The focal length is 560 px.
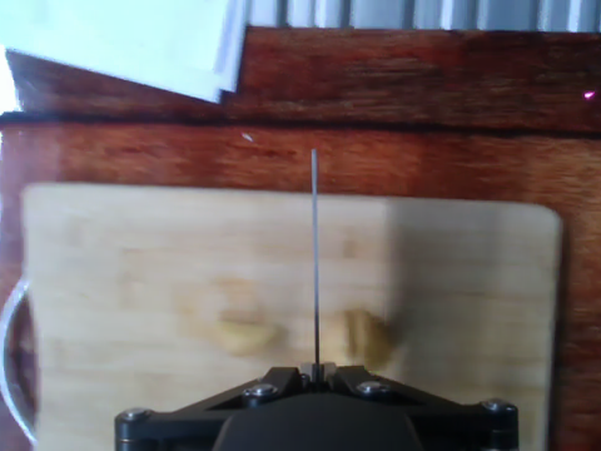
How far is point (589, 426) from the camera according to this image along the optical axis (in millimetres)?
376

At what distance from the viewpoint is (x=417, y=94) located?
0.354 meters

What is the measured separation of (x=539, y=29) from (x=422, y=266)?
16.4 centimetres

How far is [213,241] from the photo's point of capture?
1.164 feet

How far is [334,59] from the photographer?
354mm

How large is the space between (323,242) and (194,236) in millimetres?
80

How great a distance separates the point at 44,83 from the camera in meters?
0.366

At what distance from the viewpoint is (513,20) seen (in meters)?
0.346

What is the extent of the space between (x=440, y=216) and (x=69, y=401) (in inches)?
10.43

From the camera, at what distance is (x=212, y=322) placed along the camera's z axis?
1.180 ft

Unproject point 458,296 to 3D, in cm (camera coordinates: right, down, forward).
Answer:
(9.9, 4.4, 35.1)

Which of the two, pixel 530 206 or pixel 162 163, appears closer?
pixel 530 206

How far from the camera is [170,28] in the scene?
0.355 metres

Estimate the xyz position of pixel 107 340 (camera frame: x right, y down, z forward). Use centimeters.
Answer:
(-12.2, 7.3, 36.7)

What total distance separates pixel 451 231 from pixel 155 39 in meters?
0.219

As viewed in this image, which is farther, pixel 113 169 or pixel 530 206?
pixel 113 169

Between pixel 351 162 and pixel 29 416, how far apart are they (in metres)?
0.272

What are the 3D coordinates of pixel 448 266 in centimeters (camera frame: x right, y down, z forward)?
(9.3, 2.5, 34.9)

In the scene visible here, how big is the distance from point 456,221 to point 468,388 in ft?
0.356

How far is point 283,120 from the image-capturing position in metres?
0.361
